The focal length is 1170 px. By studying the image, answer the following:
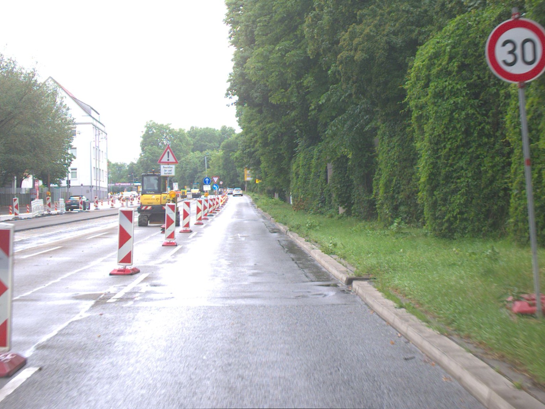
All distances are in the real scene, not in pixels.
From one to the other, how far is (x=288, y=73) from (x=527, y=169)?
21166 mm

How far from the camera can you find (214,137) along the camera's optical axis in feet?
151

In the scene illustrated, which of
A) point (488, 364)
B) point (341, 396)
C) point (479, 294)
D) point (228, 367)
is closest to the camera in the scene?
point (341, 396)

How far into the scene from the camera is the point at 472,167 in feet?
86.0

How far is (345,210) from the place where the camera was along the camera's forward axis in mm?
55075

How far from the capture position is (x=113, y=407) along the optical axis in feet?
27.3

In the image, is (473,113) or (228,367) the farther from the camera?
(473,113)

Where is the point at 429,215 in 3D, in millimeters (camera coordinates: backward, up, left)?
(-32916, -302, -4427)

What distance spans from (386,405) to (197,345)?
13.1ft

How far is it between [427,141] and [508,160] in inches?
104

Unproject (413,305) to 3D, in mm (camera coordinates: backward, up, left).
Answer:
(-14853, -1278, -1788)

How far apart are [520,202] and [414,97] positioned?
687 cm

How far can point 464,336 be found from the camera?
11.1 metres

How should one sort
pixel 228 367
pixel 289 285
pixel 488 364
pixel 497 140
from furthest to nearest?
pixel 497 140 > pixel 289 285 > pixel 228 367 > pixel 488 364

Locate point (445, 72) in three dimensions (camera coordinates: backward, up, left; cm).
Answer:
(-2665, 299, -395)

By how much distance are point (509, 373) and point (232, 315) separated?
6.61 metres

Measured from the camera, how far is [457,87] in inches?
1040

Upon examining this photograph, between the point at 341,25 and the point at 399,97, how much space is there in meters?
5.33

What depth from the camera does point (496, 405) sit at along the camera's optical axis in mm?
7932

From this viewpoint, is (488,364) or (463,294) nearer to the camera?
(488,364)

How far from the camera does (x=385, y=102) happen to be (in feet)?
107

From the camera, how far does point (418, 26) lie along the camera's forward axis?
105 feet

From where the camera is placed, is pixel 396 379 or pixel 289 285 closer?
pixel 396 379
